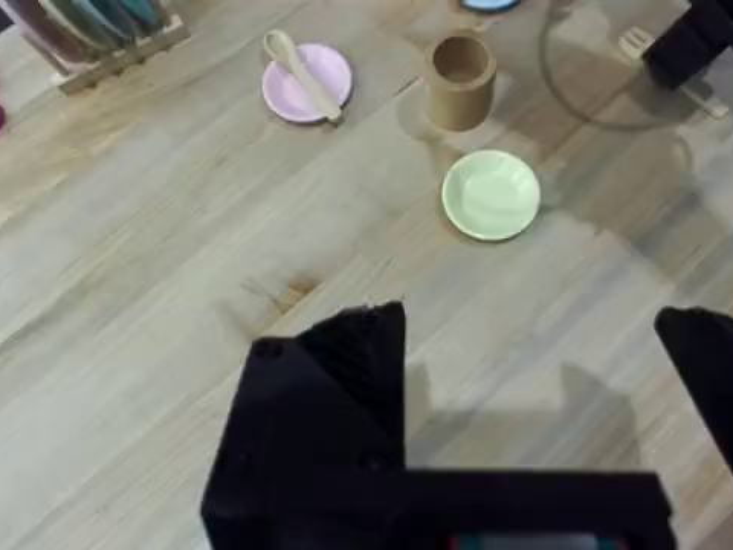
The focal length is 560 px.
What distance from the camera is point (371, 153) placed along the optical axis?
483 millimetres

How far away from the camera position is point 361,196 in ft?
1.547

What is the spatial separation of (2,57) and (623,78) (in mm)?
578

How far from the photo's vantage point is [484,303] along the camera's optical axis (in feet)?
1.416

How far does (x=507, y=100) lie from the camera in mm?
483

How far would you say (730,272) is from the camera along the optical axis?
1.362 feet

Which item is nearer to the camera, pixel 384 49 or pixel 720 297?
pixel 720 297

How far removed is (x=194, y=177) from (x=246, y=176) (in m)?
0.046

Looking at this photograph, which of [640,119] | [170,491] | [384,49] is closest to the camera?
[170,491]

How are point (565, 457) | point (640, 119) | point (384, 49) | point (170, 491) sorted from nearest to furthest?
point (565, 457) < point (170, 491) < point (640, 119) < point (384, 49)

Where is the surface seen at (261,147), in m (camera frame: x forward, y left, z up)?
(0.497, 0.091, 0.112)

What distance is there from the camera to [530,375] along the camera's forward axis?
0.411 m

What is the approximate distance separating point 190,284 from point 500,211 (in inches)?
10.25

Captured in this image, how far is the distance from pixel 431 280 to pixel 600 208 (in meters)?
0.151

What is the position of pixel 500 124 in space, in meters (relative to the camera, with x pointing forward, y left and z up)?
(0.477, -0.116, 0.130)

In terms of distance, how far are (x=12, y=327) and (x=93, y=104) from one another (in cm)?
21.0

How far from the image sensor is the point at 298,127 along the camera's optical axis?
0.499 meters

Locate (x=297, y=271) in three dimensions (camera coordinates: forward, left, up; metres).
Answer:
(0.458, 0.056, 0.003)

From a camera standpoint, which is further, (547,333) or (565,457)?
(547,333)

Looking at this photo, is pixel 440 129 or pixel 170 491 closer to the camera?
pixel 170 491

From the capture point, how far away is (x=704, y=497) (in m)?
0.371

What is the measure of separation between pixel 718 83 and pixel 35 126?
23.99 inches

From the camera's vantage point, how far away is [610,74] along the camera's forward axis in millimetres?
479
